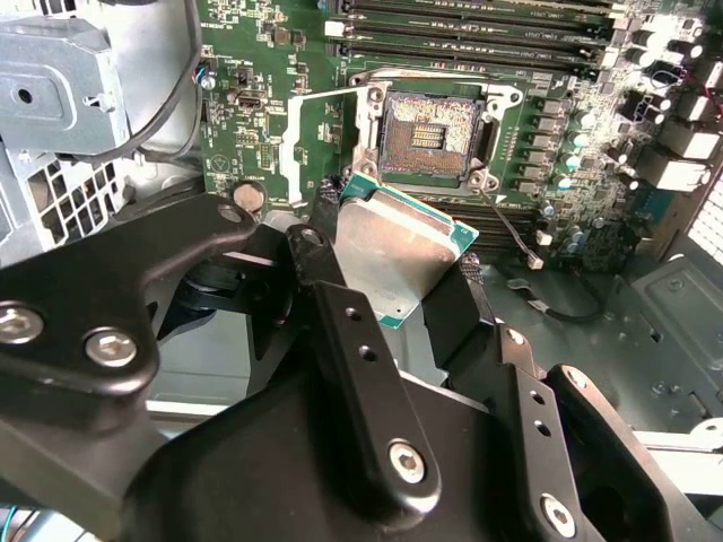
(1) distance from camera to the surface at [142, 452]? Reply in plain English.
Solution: The camera is separated from the surface at [142, 452] by 6.1 centimetres.
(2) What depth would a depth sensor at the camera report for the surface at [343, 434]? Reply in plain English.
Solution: The depth of the surface at [343, 434] is 6.9 centimetres.
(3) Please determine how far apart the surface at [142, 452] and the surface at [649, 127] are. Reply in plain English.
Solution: The straight-line distance between the surface at [142, 452] and the surface at [649, 127] is 31.7 centimetres.
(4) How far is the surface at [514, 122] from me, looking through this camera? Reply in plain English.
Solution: In this image, the depth of the surface at [514, 122] is roughly 27.3 centimetres.
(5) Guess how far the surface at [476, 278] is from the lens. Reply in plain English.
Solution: Looking through the camera, the surface at [476, 278] is about 14.0 centimetres away.
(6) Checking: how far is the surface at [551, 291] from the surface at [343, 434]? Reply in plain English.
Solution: The distance separating the surface at [551, 291] and the surface at [343, 434] is roughly 28.1 centimetres.
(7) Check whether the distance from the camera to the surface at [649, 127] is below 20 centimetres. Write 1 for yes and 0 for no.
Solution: 0
